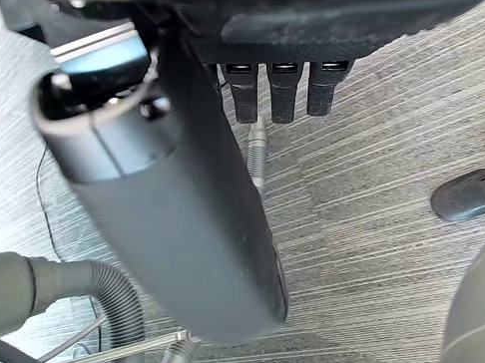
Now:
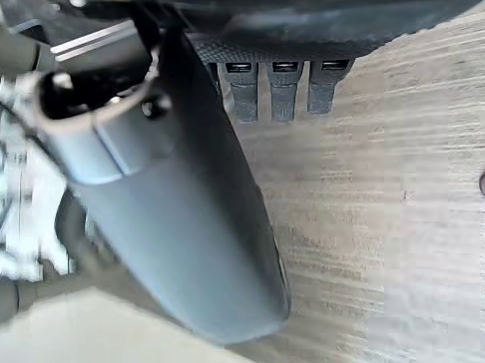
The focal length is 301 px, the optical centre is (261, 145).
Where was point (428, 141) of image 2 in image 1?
[476, 221]
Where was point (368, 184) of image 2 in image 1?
[430, 285]
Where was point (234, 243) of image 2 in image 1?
on the gripper
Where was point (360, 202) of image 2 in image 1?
[429, 308]
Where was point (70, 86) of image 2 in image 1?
on the gripper
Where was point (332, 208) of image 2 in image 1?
[399, 323]
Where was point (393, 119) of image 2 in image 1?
[428, 206]
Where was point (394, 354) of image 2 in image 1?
out of view
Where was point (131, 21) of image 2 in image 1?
on the gripper
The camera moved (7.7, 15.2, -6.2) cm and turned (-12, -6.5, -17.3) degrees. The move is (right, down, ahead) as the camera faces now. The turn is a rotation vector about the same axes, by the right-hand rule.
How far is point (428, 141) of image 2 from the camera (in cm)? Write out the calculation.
Same point in image 1: (476, 221)
Lens distortion: small
Without the rotation = (476, 221) rotated by (12, 6.5, 17.3) degrees = (493, 228)
Disparity in y = 228 − 141 = 87 px
Pixels from centre = 228 − 145 = 83 px
Depth = (focal length × move down − pixels from centre × move ahead) ÷ disparity = (301 × 15.2 − 83 × (-6.2)) ÷ 87 = (4575.2 − (-514.6)) ÷ 87 = 5089.8 ÷ 87 = 58.5 cm
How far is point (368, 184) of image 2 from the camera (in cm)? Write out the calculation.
Same point in image 1: (430, 285)
Lens distortion: small
Without the rotation = (430, 285) rotated by (12, 6.5, 17.3) degrees = (420, 267)
Disparity in y = 267 − 184 = 83 px
Pixels from centre = 267 − 145 = 122 px
Depth = (focal length × move down − pixels from centre × move ahead) ÷ disparity = (301 × 15.2 − 122 × (-6.2)) ÷ 83 = (4575.2 − (-756.4)) ÷ 83 = 5331.6 ÷ 83 = 64.2 cm
